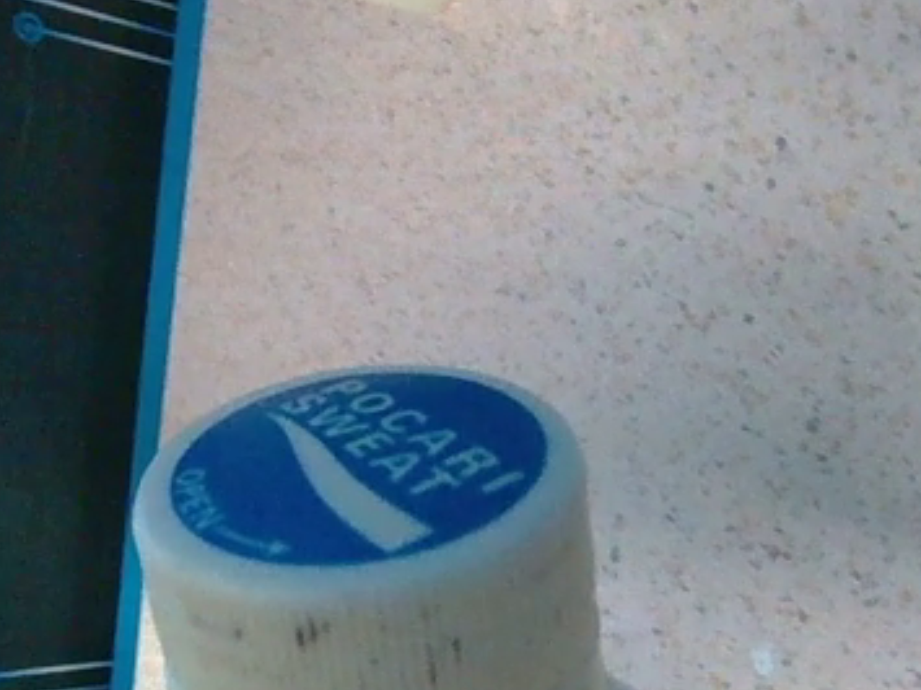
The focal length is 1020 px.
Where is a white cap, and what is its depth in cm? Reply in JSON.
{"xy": [367, 551], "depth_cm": 6.2}
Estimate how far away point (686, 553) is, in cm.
32.2
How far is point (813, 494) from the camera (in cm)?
28.7
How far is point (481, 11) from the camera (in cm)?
41.3
